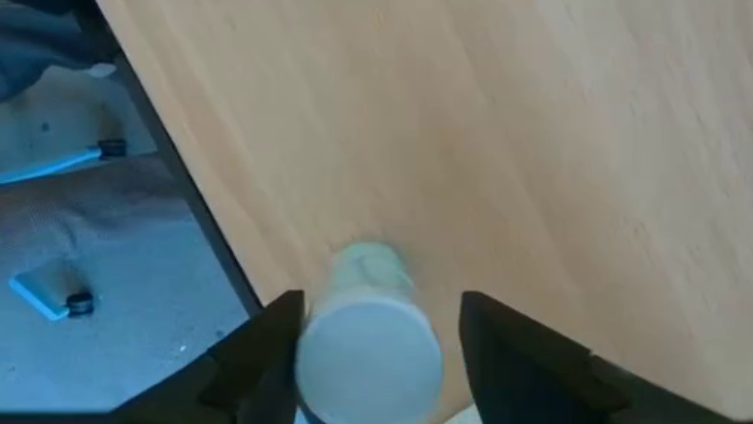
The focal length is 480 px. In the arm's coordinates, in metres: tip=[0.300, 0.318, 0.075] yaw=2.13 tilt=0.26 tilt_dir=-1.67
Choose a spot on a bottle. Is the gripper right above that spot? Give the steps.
Bottle: at (368, 353)
Spot straight below the gripper: (393, 308)
Gap right in the image ≈ -0.002 m
Gap up in the image ≈ 0.001 m
Image right, in the arm's axes = (cos(yaw), sin(yaw)) = (cos(2.13), sin(2.13)) = (-0.531, 0.848)
Image up, in the arm's axes = (-sin(yaw), cos(yaw)) = (-0.848, -0.531)
Move = gap right × image right + gap up × image up = -0.002 × (-0.531, 0.848) + 0.001 × (-0.848, -0.531) = (0.000, -0.002) m
Goal = tip + move = (0.300, 0.318) + (0.000, -0.002) = (0.300, 0.316) m
Distance to move = √(0.000² + (-0.002)²) = 0.002 m
Lined up (within 0.02 m)? 0.002 < 0.02, so yes
